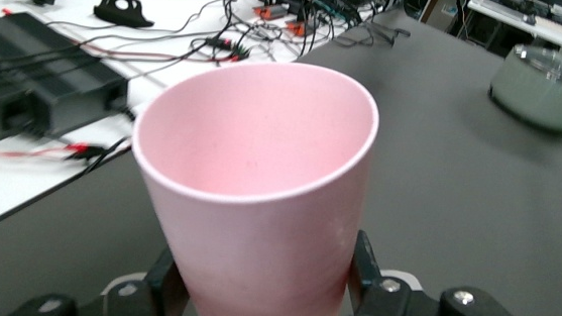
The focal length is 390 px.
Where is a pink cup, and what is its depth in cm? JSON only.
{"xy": [253, 151], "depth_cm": 15.3}
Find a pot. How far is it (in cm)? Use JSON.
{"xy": [545, 86], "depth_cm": 94.5}
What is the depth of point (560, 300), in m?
0.524
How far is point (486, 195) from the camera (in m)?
0.683
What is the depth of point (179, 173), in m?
0.129
